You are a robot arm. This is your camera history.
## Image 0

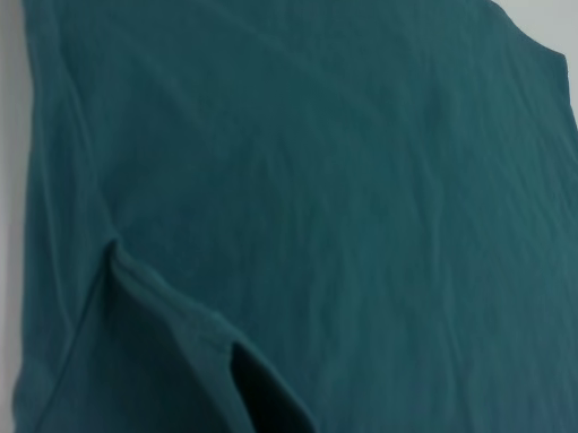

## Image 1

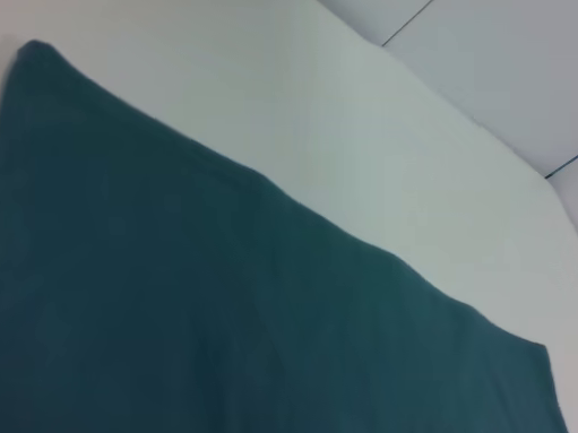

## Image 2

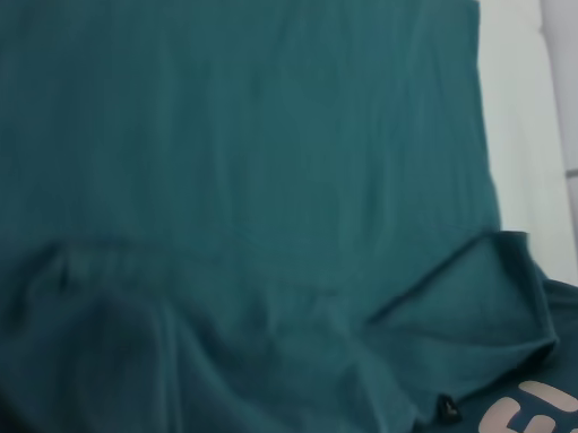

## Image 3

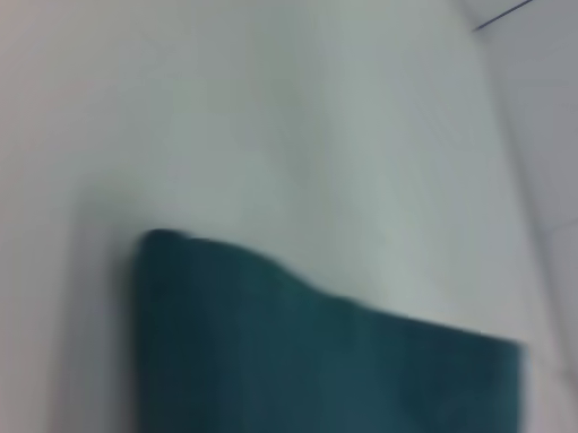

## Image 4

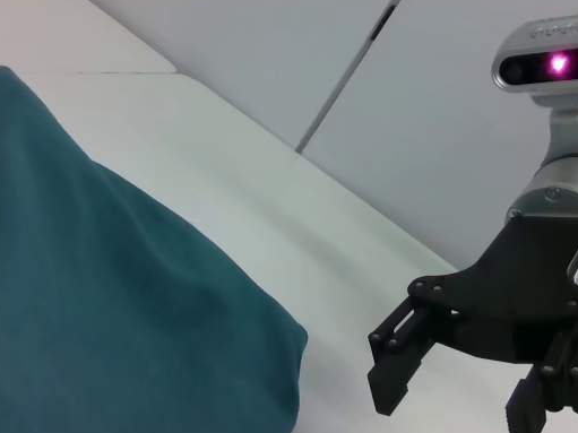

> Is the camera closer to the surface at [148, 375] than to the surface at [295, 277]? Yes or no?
yes
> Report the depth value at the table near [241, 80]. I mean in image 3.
The camera is 45.2 centimeters from the table near [241, 80].
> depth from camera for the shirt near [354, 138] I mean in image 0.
The camera is 39.6 centimeters from the shirt near [354, 138].
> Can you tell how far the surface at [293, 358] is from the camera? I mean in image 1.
The surface at [293, 358] sits about 40.3 centimeters away.
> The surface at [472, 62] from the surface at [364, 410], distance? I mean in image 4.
Somewhere around 45.6 centimeters.
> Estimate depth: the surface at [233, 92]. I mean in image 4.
Maybe 86.5 centimeters.
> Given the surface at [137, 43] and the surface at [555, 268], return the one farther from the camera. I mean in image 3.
I'd go with the surface at [555, 268].
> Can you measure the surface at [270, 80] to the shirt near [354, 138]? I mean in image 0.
Close to 6.3 centimeters.
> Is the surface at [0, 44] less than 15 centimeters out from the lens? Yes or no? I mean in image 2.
no
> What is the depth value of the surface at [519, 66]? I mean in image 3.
Estimated at 107.7 centimeters.
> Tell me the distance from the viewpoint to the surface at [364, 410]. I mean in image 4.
I'd estimate 44.3 centimeters.
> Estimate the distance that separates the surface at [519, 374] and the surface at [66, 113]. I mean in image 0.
I get 29.3 centimeters.
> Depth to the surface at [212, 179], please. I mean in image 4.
62.6 centimeters, roughly.
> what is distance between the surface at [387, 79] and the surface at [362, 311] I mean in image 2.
About 16.9 centimeters, straight-line.
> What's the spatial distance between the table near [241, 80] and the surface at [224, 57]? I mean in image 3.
I'd say 1.9 centimeters.
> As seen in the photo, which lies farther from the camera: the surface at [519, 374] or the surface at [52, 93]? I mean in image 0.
The surface at [519, 374] is more distant.
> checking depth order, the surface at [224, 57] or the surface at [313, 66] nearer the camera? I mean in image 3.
The surface at [224, 57] sits closer.
